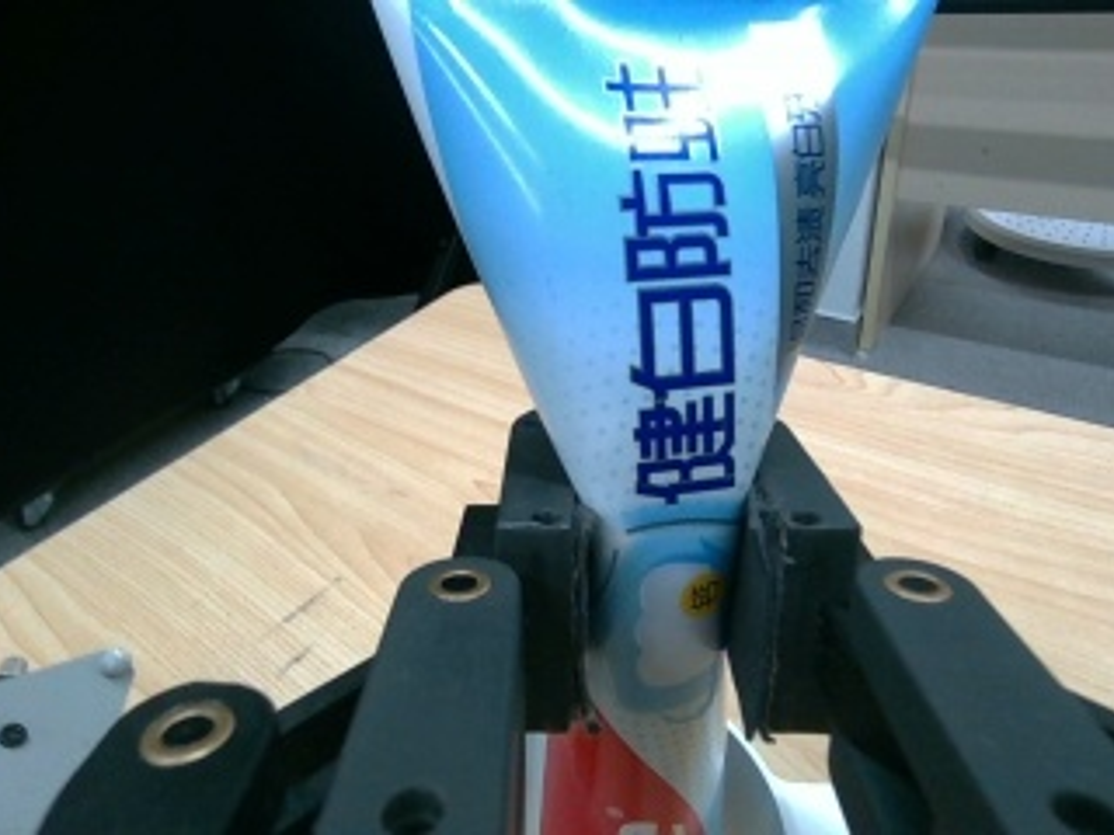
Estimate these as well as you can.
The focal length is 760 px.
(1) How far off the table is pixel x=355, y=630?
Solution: 0.0 cm
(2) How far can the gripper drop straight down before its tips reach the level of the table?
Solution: 16.4 cm
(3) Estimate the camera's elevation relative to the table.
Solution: 23.3 cm
